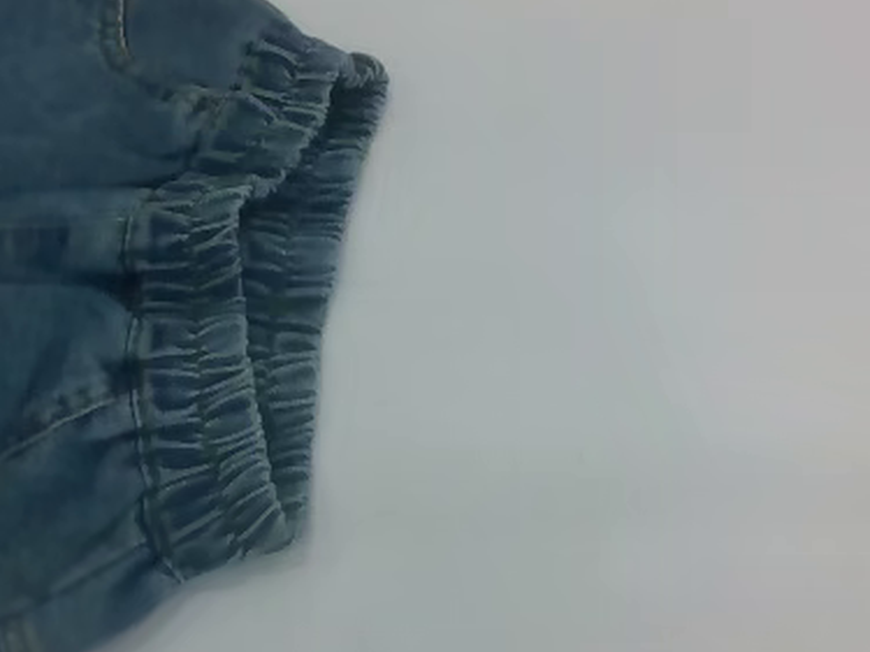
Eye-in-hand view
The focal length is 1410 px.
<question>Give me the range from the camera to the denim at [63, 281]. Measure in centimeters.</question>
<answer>51.4 centimeters</answer>
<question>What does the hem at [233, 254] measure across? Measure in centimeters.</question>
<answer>6.9 centimeters</answer>
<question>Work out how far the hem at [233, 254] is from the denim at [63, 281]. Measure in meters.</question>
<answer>0.063 meters</answer>
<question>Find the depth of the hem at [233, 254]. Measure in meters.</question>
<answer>0.512 meters</answer>
